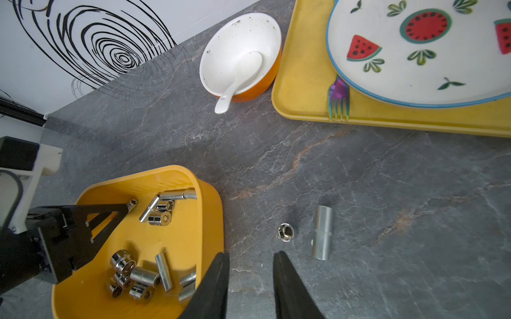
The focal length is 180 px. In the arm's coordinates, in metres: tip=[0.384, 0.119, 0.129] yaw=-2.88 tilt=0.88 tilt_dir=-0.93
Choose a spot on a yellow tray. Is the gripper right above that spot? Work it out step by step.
Yellow tray: pixel (306, 76)
Spot straight below the gripper: (295, 243)
Gap right in the image: about 0.030 m
Gap up in the image: about 0.195 m
Image right, in the arm's axes = (cos(yaw), sin(yaw)) = (cos(-2.88), sin(-2.88)) = (-0.966, -0.259)
Image up, in the arm's axes = (-sin(yaw), cos(yaw)) = (0.259, -0.966)
Move = gap right * image right + gap up * image up = 0.030 * (-0.966, -0.259) + 0.195 * (0.259, -0.966) = (0.022, -0.196) m
New position = tip + move = (0.384, 0.119) + (0.022, -0.196) = (0.406, -0.077) m
Length of the move = sqrt(0.022^2 + (-0.196)^2) = 0.197 m
Lined up (within 0.02 m)? 0.197 >= 0.02, so no
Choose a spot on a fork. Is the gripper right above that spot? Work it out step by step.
Fork: pixel (339, 89)
Spot straight below the gripper: (295, 243)
Gap right in the image: about 0.068 m
Gap up in the image: about 0.164 m
Image right, in the arm's axes = (cos(yaw), sin(yaw)) = (cos(-2.88), sin(-2.88)) = (-0.966, -0.259)
Image up, in the arm's axes = (-sin(yaw), cos(yaw)) = (0.259, -0.966)
Move = gap right * image right + gap up * image up = 0.068 * (-0.966, -0.259) + 0.164 * (0.259, -0.966) = (-0.023, -0.176) m
New position = tip + move = (0.384, 0.119) + (-0.023, -0.176) = (0.361, -0.057) m
Length of the move = sqrt((-0.023)^2 + (-0.176)^2) = 0.177 m
Lined up (within 0.02 m)? 0.177 >= 0.02, so no
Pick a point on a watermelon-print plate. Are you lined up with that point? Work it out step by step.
Watermelon-print plate: pixel (421, 53)
Spot straight below the gripper: (295, 243)
Gap right in the image: about 0.147 m
Gap up in the image: about 0.176 m
Image right, in the arm's axes = (cos(yaw), sin(yaw)) = (cos(-2.88), sin(-2.88)) = (-0.966, -0.259)
Image up, in the arm's axes = (-sin(yaw), cos(yaw)) = (0.259, -0.966)
Move = gap right * image right + gap up * image up = 0.147 * (-0.966, -0.259) + 0.176 * (0.259, -0.966) = (-0.096, -0.208) m
New position = tip + move = (0.384, 0.119) + (-0.096, -0.208) = (0.288, -0.089) m
Length of the move = sqrt((-0.096)^2 + (-0.208)^2) = 0.229 m
Lined up (within 0.02 m)? 0.229 >= 0.02, so no
